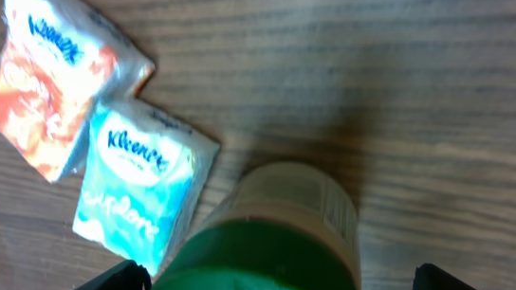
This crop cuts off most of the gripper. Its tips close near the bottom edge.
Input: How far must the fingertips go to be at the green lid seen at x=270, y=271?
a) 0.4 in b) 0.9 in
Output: b
